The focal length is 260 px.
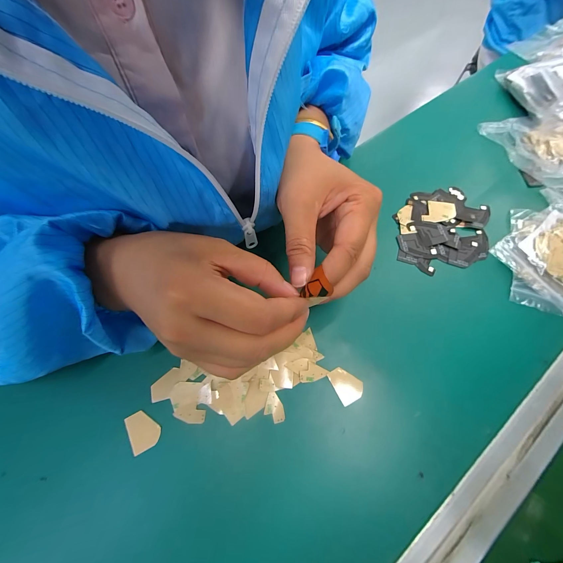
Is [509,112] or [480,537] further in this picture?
[509,112]

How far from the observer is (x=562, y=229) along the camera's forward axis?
0.854ft

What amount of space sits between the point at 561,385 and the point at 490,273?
11.2 cm

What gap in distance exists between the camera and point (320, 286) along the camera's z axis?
164 mm

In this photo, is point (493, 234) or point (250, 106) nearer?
point (250, 106)

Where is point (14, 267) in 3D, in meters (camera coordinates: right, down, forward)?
(-0.146, -0.008, 0.144)

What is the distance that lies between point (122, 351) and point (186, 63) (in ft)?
0.642

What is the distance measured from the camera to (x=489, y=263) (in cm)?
27.0

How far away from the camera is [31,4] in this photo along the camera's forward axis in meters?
0.098

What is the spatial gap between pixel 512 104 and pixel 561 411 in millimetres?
392

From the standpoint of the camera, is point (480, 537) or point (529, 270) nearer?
point (480, 537)

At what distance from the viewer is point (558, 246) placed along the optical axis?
0.253 metres

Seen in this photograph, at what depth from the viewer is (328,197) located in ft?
0.615

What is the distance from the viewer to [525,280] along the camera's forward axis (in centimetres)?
25.5

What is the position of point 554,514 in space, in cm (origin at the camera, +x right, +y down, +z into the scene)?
(21.7, 18.6, 21.0)

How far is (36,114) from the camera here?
121 mm

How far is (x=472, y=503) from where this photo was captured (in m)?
0.198

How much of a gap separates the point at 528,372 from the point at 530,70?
0.409m

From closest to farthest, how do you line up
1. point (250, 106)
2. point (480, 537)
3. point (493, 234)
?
point (250, 106) < point (480, 537) < point (493, 234)

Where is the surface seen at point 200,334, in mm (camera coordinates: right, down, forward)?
(-43, 28, 140)

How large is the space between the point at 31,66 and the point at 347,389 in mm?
258

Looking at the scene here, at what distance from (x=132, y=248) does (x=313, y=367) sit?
16.7 cm

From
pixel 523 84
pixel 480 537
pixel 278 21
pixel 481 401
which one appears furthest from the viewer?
pixel 523 84
